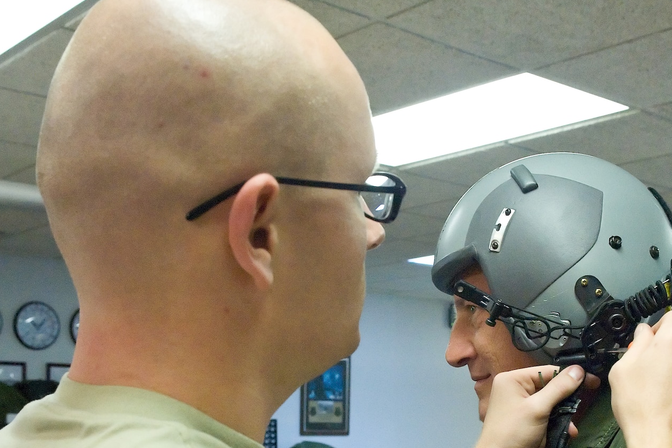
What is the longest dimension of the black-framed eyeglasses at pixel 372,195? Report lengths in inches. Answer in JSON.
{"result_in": 5.7}

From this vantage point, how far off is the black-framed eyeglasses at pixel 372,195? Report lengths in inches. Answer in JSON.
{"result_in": 33.9}

